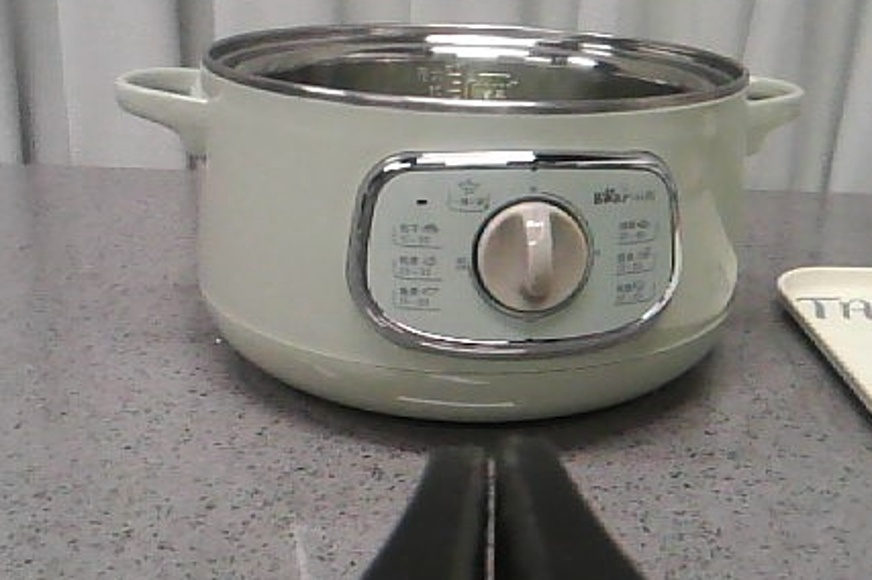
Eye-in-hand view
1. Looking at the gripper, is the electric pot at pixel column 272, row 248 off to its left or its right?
left
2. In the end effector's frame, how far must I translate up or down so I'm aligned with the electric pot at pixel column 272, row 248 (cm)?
down by 6.7 cm
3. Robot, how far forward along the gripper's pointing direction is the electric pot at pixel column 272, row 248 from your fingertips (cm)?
about 25.5 cm
